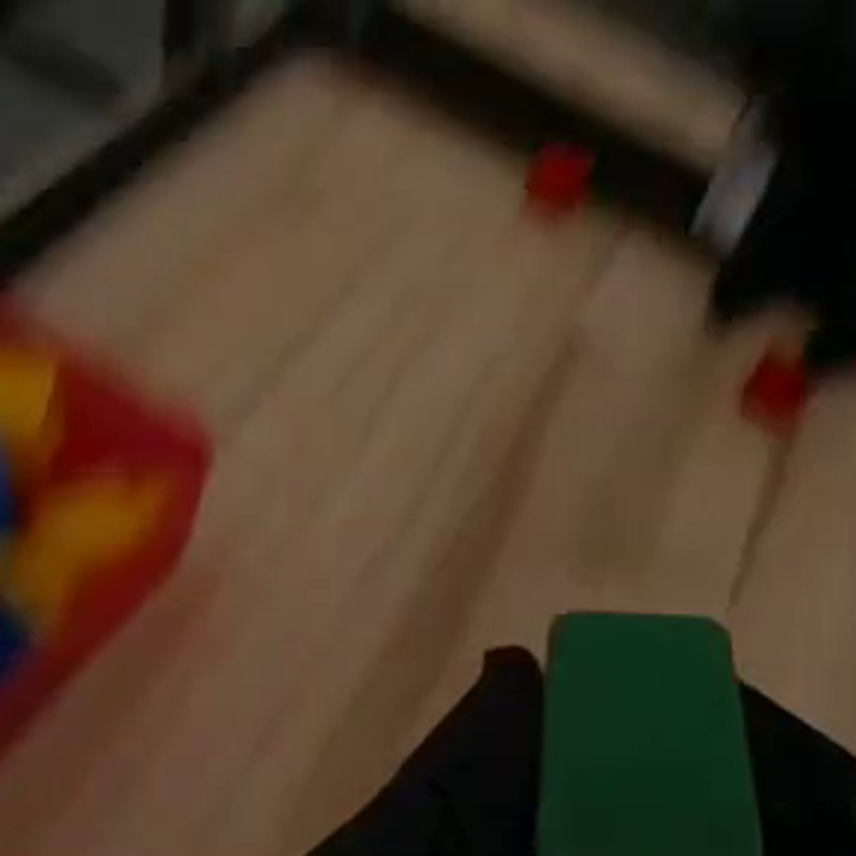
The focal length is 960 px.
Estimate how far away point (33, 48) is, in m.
1.82
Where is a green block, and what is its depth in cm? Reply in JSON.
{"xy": [647, 780], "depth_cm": 7.2}
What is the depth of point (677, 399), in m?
0.56
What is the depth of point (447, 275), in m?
0.55
